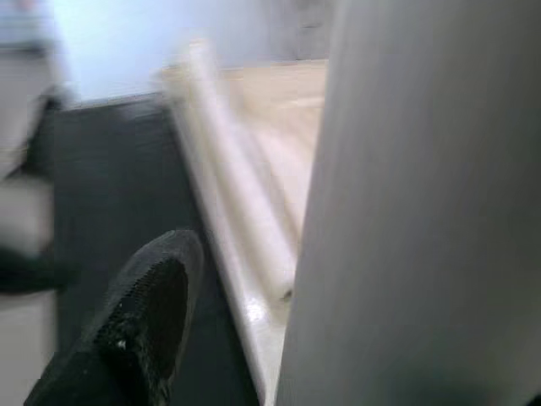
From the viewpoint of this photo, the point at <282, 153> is 31.3 centimetres away.
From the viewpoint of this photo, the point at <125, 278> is 6.7 centimetres away.
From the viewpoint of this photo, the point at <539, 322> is 4.9 centimetres away.
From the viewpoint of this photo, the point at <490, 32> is 3.8 centimetres away.
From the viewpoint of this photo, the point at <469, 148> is 4.2 centimetres away.
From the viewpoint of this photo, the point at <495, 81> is 3.9 centimetres away.
